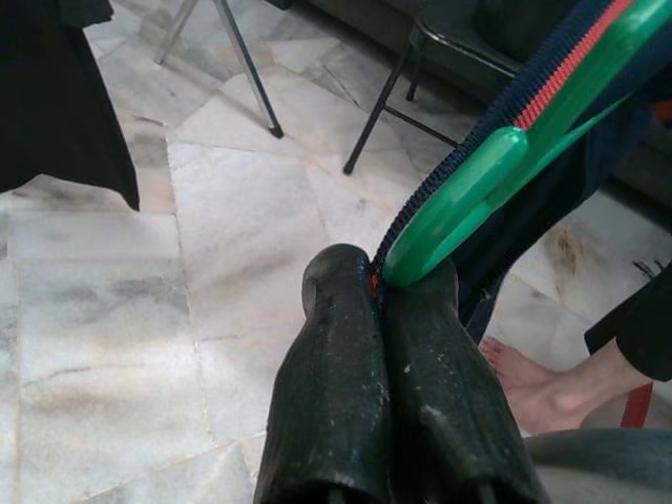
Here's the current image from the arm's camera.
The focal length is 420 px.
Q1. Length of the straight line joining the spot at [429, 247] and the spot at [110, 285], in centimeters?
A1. 83.6

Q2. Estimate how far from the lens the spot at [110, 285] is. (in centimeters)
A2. 77.5

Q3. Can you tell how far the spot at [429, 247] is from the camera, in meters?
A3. 0.070

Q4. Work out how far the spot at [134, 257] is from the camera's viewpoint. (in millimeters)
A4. 817

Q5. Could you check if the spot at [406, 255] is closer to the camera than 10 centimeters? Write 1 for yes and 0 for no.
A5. 1

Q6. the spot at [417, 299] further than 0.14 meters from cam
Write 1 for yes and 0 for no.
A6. 0

